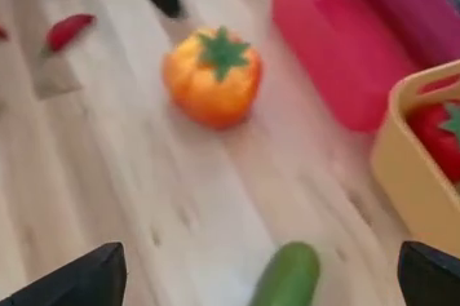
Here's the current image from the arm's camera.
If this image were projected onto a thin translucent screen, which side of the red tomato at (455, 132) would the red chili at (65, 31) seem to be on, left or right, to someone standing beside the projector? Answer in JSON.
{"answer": "left"}
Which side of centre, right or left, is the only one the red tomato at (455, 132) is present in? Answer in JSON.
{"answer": "right"}
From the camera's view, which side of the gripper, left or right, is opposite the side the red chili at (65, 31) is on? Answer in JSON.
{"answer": "right"}
